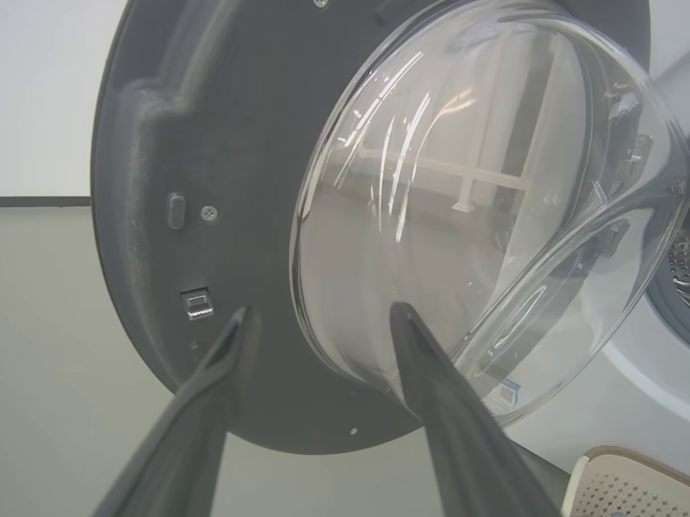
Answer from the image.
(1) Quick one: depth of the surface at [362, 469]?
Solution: around 56.6 cm
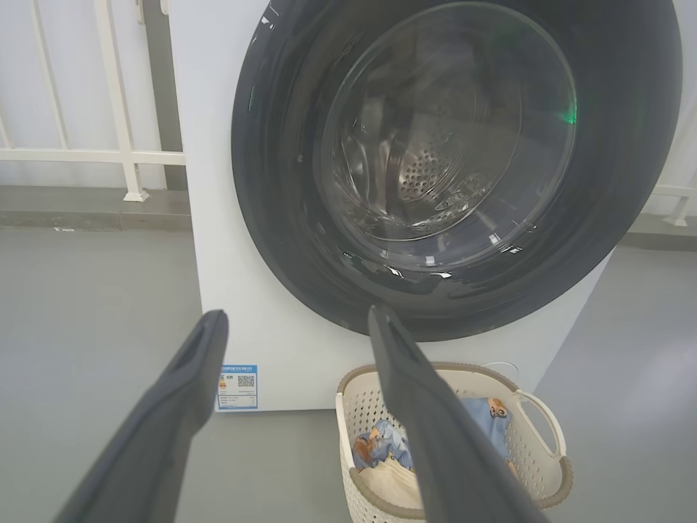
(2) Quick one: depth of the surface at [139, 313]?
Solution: around 82.7 cm
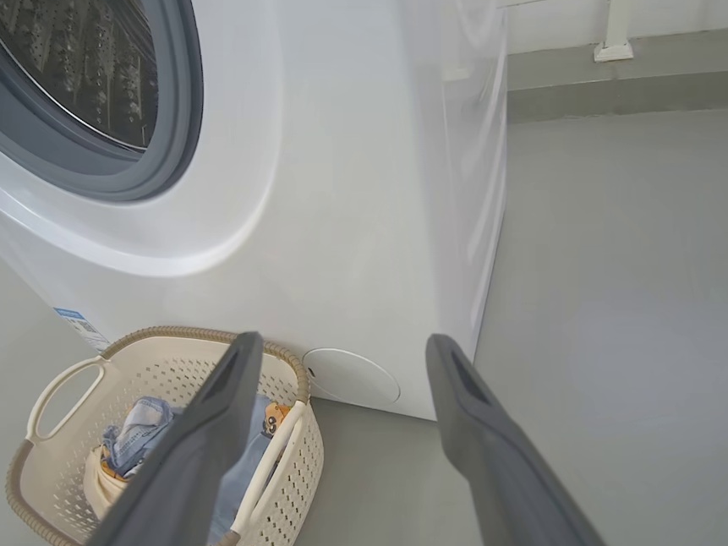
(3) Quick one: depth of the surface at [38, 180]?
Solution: around 41.8 cm
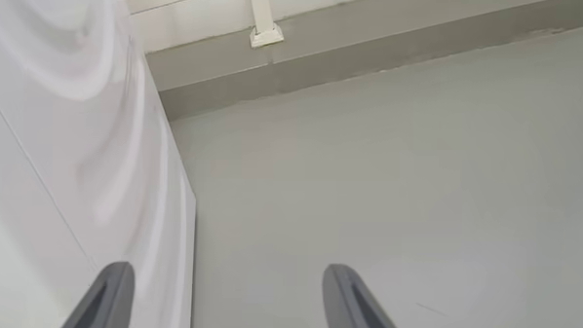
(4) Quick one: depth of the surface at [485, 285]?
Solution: around 59.6 cm
